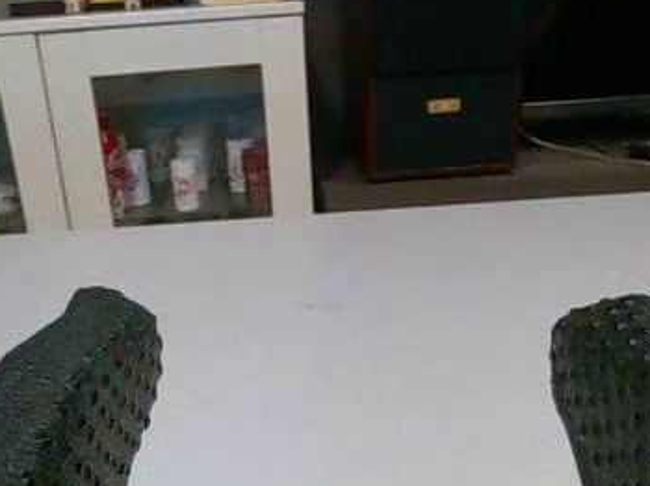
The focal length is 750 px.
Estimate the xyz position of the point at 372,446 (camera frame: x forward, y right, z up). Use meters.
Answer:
(0.352, 0.022, -0.095)

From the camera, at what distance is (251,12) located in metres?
1.032

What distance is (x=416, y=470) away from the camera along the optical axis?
0.332 metres

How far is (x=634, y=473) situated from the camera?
8.4cm

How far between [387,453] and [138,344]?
27.1cm

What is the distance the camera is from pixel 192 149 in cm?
114.3

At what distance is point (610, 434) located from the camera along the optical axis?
91 millimetres

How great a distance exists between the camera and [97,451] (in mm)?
81

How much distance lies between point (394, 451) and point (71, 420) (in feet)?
0.952

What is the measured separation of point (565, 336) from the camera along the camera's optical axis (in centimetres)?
10.5

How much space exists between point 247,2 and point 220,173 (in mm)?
257

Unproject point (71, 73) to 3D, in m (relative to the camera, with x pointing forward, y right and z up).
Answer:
(1.035, -0.350, 0.235)

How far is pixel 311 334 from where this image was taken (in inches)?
18.38

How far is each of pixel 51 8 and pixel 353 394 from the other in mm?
1072

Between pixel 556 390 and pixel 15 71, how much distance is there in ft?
3.465

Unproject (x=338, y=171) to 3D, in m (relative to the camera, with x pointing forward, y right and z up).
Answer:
(1.221, 0.020, 0.116)

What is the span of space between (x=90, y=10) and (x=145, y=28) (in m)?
0.279

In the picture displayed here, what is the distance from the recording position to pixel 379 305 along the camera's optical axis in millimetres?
503
